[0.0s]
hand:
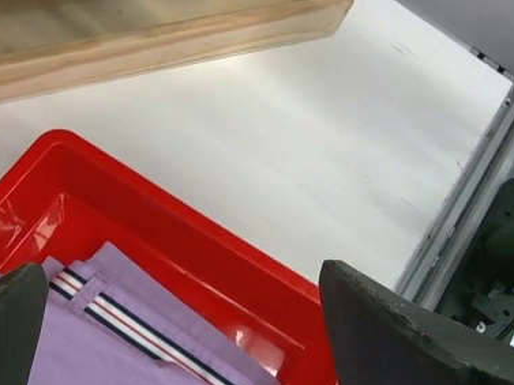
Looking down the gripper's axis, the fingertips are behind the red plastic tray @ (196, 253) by 15 cm.
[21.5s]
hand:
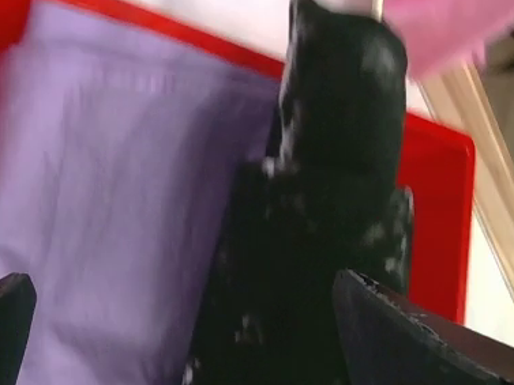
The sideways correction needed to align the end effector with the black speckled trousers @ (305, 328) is 6 cm to the right.
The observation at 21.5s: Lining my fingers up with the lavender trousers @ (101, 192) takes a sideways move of 4 cm to the left.
